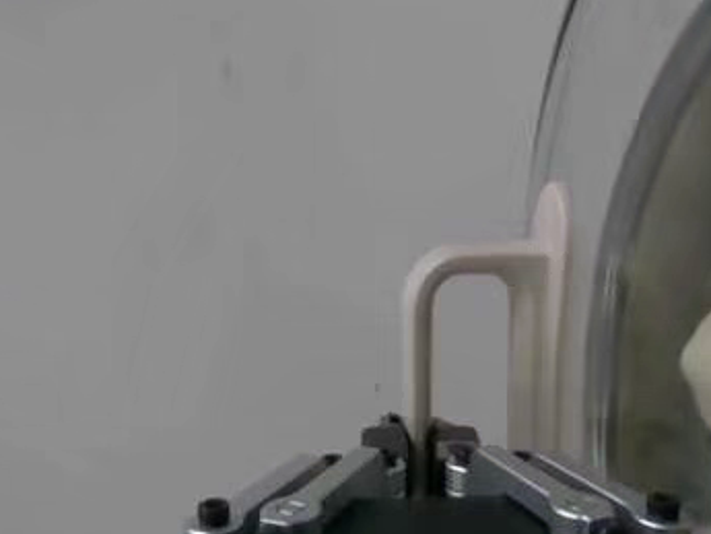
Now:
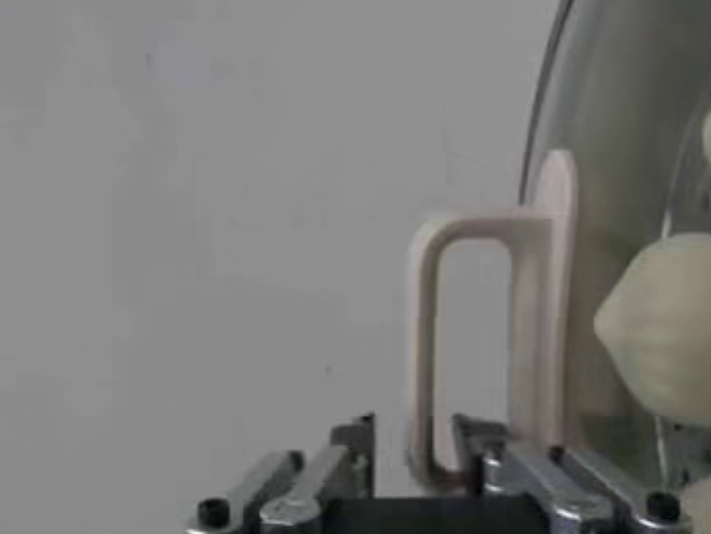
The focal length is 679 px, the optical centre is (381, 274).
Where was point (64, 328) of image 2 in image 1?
[119, 324]
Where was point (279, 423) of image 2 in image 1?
[321, 434]
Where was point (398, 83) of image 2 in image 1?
[466, 111]
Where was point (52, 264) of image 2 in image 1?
[113, 260]
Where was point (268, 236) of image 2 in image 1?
[327, 249]
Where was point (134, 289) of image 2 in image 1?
[191, 291]
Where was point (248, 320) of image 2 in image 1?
[300, 330]
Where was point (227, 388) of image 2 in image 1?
[273, 396]
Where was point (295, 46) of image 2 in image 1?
[370, 67]
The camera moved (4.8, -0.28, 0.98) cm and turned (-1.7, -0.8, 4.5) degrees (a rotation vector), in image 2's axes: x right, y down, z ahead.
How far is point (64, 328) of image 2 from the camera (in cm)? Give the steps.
Same point in image 1: (119, 324)
Lens distortion: small
With the camera's turn undone = (119, 324) rotated by (1.7, 0.8, -4.5) degrees = (134, 323)
Parallax in x = 134 - 64 = 70 px
Pixels from centre = 134 - 381 = -247 px
Depth = (focal length * move right - pixels from centre * move ahead) / parallax = (679 * 4.8 - (-247) * 0.98) / 70 = (3259.2 - (-242.06)) / 70 = 3501.26 / 70 = 50.0 cm
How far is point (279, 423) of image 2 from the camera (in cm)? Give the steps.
Same point in image 1: (321, 434)
Lens distortion: small
With the camera's turn undone = (321, 434) rotated by (1.7, 0.8, -4.5) degrees = (343, 417)
Parallax in x = 343 - 279 = 64 px
Pixels from centre = 343 - 381 = -38 px
Depth = (focal length * move right - pixels from centre * move ahead) / parallax = (679 * 4.8 - (-38) * 0.98) / 64 = (3259.2 - (-37.24)) / 64 = 3296.44 / 64 = 51.5 cm
